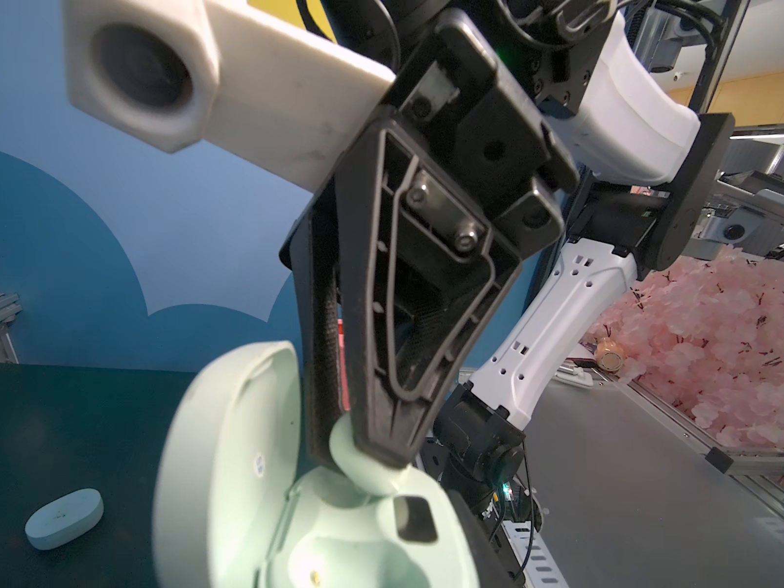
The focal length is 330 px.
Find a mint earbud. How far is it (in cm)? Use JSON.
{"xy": [368, 476], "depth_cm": 7.3}
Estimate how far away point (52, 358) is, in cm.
56.9
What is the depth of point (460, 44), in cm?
8.3
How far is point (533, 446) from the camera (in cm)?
53.5
